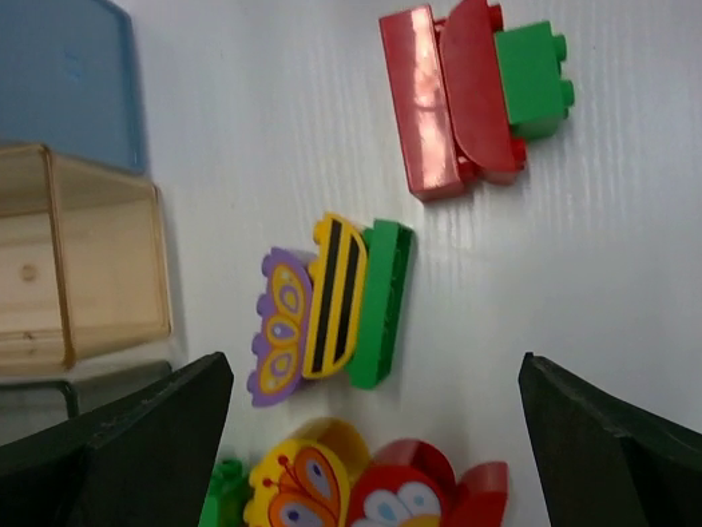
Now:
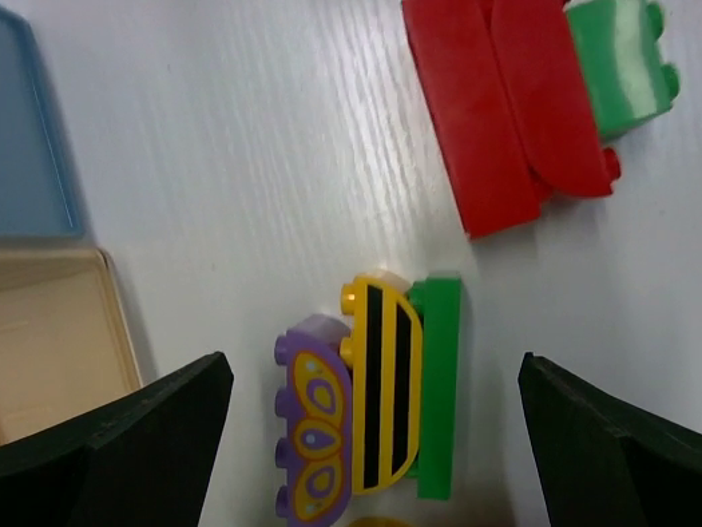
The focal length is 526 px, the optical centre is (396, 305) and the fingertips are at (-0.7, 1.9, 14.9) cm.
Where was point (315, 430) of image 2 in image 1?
[281, 324]
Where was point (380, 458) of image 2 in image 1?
[325, 350]
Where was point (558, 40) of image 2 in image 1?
[485, 56]
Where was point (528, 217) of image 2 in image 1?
[454, 184]
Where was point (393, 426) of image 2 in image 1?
[338, 327]
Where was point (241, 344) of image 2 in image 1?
[245, 267]
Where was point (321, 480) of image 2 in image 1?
[281, 363]
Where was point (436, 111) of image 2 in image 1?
[396, 101]
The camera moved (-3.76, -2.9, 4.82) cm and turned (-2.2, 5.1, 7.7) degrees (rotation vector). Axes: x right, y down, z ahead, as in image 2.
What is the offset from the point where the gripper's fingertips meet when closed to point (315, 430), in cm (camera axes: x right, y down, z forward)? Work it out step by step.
In image 1: (281, 324)
Lens distortion: small
Without the rotation = (281, 324) rotated by (2.2, -5.1, -7.7) degrees = (233, 323)
Disparity in y = 323 − 430 = -107 px
Pixels from centre = 323 − 305 = 18 px
Depth = (focal length × move down − pixels from centre × move ahead) ÷ disparity = (526 × (-2.9) − 18 × 4.82) ÷ (-107) = (-1525.4 − 86.76) ÷ (-107) = -1612.16 ÷ (-107) = 15.1 cm
Right of the camera = (x − centre x) × depth ÷ focal length = (315 − 396) × 15.1 ÷ 526 = -2.3 cm
Down from the camera = (y − centre y) × depth ÷ focal length = (430 − 305) × 15.1 ÷ 526 = 3.6 cm
From the fingertips = (right, down, depth) − fingertips = (-2.3, 3.6, 15.1) − (-0.7, 1.9, 14.9) = (-1.6, 1.7, 0.2) cm
Between the fingers? maybe
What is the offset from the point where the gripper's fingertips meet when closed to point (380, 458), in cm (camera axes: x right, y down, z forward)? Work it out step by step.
In image 1: (325, 350)
Lens distortion: small
Without the rotation = (325, 350) rotated by (2.2, -5.1, -7.7) degrees = (282, 343)
Disparity in y = 343 − 458 = -115 px
Pixels from centre = 343 − 305 = 38 px
Depth = (focal length × move down − pixels from centre × move ahead) ÷ disparity = (526 × (-2.9) − 38 × 4.82) ÷ (-115) = (-1525.4 − 183.16) ÷ (-115) = -1708.56 ÷ (-115) = 14.9 cm
Right of the camera = (x − centre x) × depth ÷ focal length = (380 − 396) × 14.9 ÷ 526 = -0.5 cm
Down from the camera = (y − centre y) × depth ÷ focal length = (458 − 305) × 14.9 ÷ 526 = 4.3 cm
From the fingertips = (right, down, depth) − fingertips = (-0.5, 4.3, 14.9) − (-0.7, 1.9, 14.9) = (0.2, 2.4, 0.0) cm
Between the fingers? maybe
